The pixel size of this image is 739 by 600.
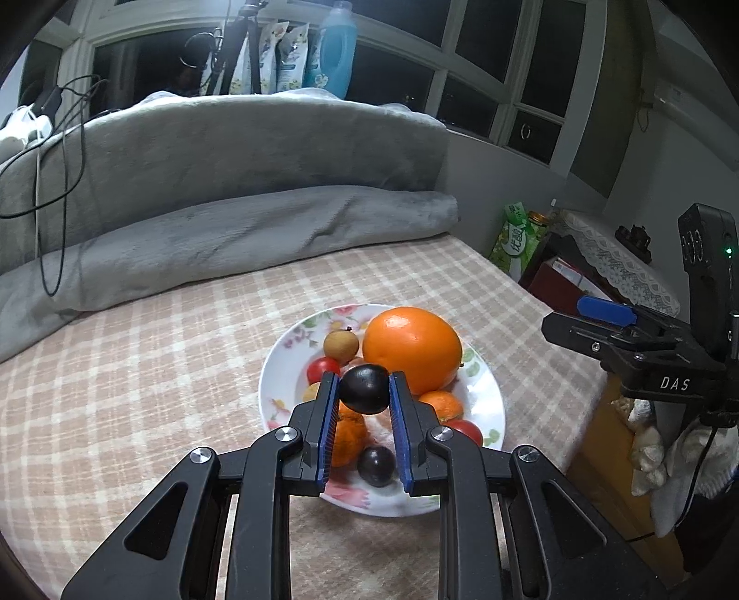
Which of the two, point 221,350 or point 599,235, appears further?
point 599,235

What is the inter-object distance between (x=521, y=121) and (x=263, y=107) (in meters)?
2.004

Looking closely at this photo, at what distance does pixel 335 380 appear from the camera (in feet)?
0.376

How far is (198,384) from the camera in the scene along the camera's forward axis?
195 mm

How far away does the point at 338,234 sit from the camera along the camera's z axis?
14.62 inches

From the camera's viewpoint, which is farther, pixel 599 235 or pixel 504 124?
pixel 504 124

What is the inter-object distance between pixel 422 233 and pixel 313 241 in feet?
0.617

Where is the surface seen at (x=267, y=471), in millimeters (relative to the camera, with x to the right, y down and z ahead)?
(-25, 42, 61)

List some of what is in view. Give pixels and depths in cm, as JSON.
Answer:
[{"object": "brown longan", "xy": [341, 346], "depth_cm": 20.9}, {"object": "floral white plate", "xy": [282, 369], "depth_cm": 19.4}, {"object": "dark plum", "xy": [364, 389], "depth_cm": 11.6}]

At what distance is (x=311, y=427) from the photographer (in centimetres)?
8.3

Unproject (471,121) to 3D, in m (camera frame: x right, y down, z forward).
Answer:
(0.673, -1.164, 1.417)

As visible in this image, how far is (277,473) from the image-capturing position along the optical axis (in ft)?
0.201

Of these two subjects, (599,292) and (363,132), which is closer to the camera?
(363,132)

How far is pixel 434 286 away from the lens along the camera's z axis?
36.2cm

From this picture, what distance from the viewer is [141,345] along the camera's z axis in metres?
0.204

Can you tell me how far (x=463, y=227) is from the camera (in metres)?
0.625

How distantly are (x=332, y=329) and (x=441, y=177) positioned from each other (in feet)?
1.293

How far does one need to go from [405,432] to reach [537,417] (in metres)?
0.220
